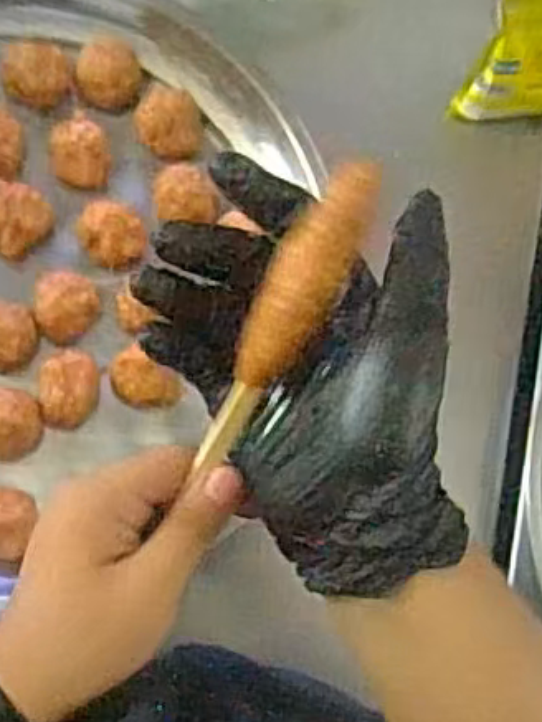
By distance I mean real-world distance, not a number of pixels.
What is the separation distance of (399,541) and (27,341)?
328 millimetres

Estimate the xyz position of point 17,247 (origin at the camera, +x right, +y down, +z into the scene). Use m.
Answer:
(-0.157, -0.068, 0.610)

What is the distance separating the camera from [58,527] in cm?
35.3

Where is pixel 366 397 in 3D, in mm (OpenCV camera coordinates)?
(33, 14, 342)

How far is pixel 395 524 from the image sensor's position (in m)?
0.34

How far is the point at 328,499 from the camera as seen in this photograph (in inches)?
13.58

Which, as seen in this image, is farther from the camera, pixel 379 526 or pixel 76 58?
pixel 76 58

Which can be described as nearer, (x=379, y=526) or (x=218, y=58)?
(x=379, y=526)

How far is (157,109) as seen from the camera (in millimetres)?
648

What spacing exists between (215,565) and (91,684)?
0.24 metres

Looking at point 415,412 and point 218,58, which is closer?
point 415,412

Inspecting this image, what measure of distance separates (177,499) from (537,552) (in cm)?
30.2

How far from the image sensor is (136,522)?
0.36 metres

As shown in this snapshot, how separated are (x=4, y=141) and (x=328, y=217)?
34.0 cm

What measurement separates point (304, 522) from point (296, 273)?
0.292ft

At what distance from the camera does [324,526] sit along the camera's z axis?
348 mm

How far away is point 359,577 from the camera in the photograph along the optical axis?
0.34 m

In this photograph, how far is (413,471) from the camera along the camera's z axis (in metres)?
0.34

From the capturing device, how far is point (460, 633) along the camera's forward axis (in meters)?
0.35

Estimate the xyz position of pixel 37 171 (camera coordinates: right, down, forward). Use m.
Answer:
(-0.152, -0.120, 0.648)
